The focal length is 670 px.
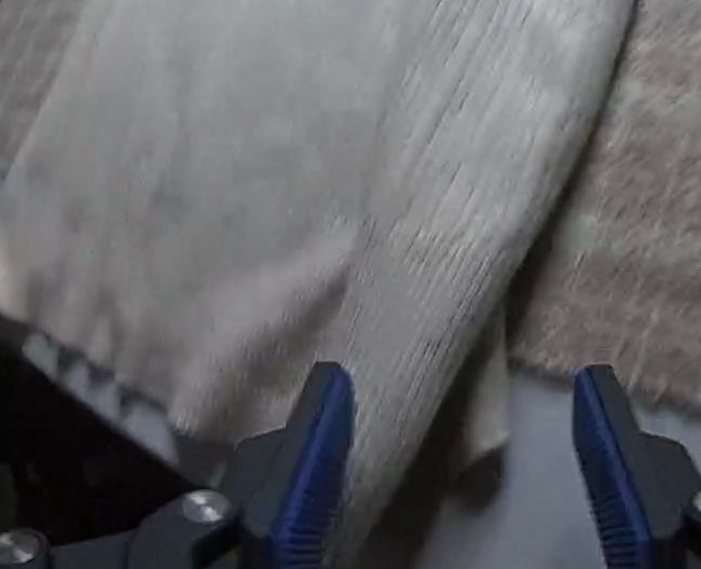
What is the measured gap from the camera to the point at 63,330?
28.9 centimetres

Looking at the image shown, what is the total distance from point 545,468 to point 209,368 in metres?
0.117

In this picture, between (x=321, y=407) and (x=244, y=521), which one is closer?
(x=244, y=521)

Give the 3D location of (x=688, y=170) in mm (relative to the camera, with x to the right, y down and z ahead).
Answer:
(87, -28, 155)

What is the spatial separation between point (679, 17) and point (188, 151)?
0.630 ft

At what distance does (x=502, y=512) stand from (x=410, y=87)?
133 mm

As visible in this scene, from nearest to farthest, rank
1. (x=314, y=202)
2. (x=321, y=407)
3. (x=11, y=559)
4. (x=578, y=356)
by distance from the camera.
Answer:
(x=11, y=559)
(x=321, y=407)
(x=578, y=356)
(x=314, y=202)

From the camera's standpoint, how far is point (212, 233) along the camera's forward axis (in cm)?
24.2

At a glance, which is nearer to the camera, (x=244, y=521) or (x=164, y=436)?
(x=244, y=521)

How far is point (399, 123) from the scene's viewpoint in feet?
0.678

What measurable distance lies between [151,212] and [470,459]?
168mm

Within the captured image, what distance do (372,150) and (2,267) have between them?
0.778ft

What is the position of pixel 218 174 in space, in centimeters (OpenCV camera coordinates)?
(-5.1, -4.1, 25.0)

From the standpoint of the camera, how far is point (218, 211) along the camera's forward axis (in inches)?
9.60

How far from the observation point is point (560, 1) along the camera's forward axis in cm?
18.4

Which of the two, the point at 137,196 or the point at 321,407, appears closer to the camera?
the point at 321,407

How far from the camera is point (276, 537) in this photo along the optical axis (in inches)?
3.18

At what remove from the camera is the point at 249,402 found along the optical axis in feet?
0.697

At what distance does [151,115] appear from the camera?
289 millimetres

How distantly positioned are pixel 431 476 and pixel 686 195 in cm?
10.2

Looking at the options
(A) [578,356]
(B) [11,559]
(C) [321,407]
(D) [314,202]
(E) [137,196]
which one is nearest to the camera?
(B) [11,559]

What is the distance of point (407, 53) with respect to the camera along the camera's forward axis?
0.214m

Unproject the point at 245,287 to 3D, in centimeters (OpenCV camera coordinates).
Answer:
(-3.6, 0.1, 22.6)
